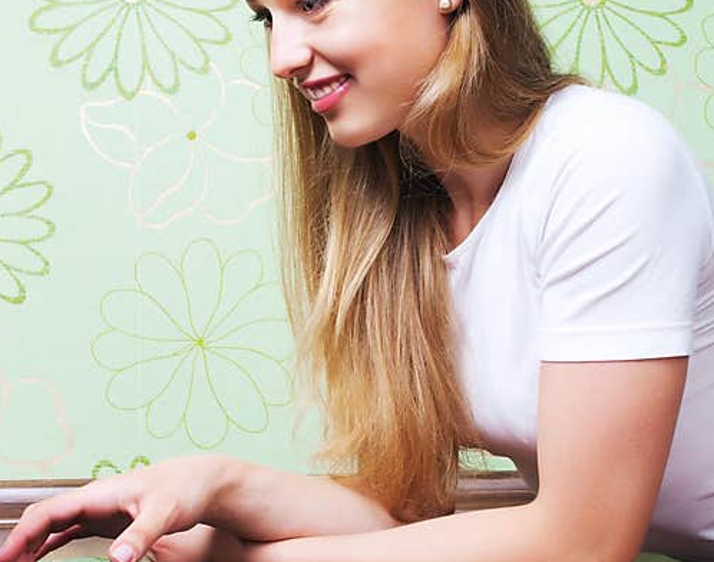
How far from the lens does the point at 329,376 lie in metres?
1.48

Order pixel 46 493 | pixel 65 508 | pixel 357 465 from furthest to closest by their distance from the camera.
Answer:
pixel 46 493 > pixel 357 465 > pixel 65 508

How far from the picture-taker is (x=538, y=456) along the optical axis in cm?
123

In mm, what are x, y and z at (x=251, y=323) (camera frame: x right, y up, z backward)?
(-158, -63, -2069)

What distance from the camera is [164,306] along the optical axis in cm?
205

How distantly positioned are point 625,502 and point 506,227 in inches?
11.1

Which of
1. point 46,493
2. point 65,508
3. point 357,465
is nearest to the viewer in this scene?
point 65,508

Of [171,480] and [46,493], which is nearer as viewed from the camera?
[171,480]

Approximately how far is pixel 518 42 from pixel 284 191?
1.08 ft

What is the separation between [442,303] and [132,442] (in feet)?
2.63

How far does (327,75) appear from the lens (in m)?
1.27

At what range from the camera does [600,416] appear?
1124 millimetres

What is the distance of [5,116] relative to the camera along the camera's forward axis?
2014mm

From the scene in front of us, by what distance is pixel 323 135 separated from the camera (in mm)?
1462

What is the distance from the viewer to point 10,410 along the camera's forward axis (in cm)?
202

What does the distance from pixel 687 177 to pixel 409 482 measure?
1.43 ft

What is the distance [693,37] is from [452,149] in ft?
3.27

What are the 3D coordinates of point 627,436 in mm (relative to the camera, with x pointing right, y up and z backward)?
(220, -126, -1130)

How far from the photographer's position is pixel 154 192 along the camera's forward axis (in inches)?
80.1

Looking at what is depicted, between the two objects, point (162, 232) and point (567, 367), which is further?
point (162, 232)

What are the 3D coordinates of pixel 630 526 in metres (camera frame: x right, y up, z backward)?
(0.23, -0.21, -1.16)

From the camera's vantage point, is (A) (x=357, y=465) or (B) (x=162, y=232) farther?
(B) (x=162, y=232)

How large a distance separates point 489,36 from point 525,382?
1.06 feet
